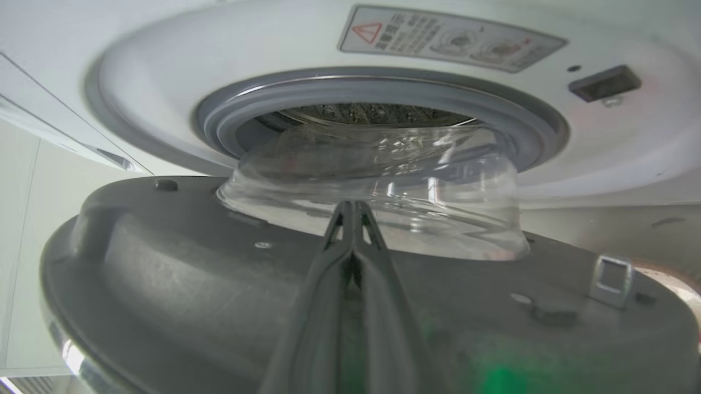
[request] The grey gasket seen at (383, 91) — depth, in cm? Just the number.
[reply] 15.0
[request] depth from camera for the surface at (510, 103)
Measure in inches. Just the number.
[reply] 6.2
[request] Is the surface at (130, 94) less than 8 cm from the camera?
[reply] No.
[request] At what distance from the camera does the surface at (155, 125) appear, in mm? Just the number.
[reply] 214
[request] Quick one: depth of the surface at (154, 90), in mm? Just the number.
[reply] 158
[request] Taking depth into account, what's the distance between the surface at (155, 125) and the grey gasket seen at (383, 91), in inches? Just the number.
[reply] 7.3
